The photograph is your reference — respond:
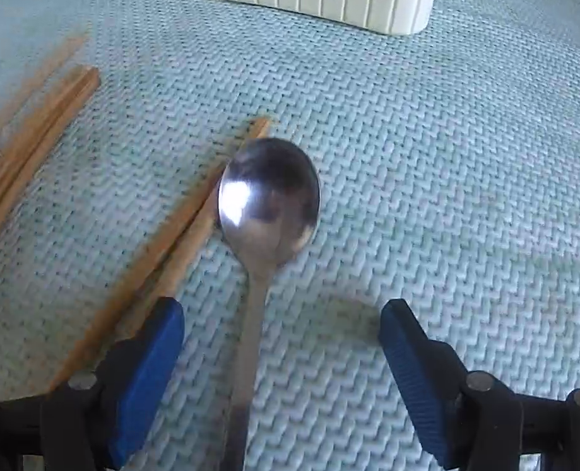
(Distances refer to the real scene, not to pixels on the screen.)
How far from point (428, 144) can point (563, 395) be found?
4.84 inches

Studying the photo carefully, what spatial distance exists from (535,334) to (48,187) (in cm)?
20.5

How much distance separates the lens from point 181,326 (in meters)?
0.115

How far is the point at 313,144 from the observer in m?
0.162

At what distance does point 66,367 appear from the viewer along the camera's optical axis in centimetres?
10.8

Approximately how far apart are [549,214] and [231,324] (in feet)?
0.473

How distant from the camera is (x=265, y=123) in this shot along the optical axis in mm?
165

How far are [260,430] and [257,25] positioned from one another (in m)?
0.212

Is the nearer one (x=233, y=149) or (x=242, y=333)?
(x=242, y=333)

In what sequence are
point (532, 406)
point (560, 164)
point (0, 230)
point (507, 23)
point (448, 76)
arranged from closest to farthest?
1. point (532, 406)
2. point (0, 230)
3. point (560, 164)
4. point (448, 76)
5. point (507, 23)

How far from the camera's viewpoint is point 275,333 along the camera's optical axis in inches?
4.81

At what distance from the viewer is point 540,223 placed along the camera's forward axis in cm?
14.6

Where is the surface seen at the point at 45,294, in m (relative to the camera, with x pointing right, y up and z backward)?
(-0.089, -0.023, -0.121)

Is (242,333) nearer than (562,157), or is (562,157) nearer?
(242,333)

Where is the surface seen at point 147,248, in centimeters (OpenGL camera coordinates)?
(-5.1, -0.5, -13.3)

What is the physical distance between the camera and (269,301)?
0.418 ft

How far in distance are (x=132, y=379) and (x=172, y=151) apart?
106 millimetres

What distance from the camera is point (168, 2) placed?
0.752ft

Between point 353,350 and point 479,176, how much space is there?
9.7cm

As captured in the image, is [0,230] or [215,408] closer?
[215,408]

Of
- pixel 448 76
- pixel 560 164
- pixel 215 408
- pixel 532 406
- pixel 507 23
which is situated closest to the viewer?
pixel 532 406

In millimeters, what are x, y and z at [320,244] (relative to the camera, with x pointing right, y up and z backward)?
(11, -3, -139)

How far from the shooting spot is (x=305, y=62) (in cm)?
19.0
